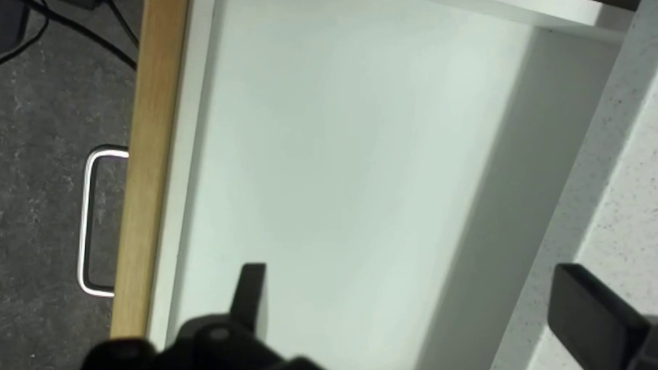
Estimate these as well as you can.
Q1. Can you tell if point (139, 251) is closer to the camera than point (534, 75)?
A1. yes

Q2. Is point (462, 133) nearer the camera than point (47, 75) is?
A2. yes

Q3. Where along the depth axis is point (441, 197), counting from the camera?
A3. 41.0 cm

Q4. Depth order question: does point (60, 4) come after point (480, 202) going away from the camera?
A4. yes

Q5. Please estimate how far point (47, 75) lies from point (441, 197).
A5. 81.0 cm

